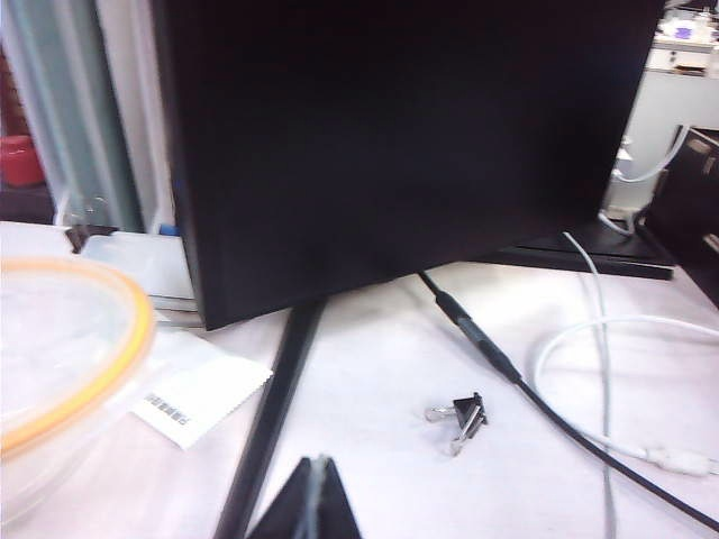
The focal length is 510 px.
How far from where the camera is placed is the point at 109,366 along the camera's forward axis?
22.5 centimetres

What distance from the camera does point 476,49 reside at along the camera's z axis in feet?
0.993

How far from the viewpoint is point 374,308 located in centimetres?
41.7

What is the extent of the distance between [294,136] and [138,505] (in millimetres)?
200

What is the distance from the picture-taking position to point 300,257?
0.311 m

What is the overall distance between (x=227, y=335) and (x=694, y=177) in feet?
1.544

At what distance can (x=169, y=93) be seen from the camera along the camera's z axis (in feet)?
0.764

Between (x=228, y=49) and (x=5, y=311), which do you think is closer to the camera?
(x=228, y=49)

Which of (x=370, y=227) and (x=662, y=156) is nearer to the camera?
(x=370, y=227)

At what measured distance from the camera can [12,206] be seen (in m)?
0.378

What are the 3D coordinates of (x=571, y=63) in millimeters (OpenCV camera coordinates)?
(139, -143, 352)

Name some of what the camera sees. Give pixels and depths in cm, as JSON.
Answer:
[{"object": "table", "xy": [371, 372], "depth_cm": 34.8}]

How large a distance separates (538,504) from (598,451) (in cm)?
5.5

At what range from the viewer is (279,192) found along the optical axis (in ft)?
0.918

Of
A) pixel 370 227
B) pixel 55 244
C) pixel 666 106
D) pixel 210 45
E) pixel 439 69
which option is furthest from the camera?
pixel 666 106

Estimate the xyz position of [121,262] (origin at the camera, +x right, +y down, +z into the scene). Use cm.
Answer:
(-16.9, -0.6, 35.1)

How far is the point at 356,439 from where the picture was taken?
0.973 feet

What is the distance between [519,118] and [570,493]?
23.8 cm
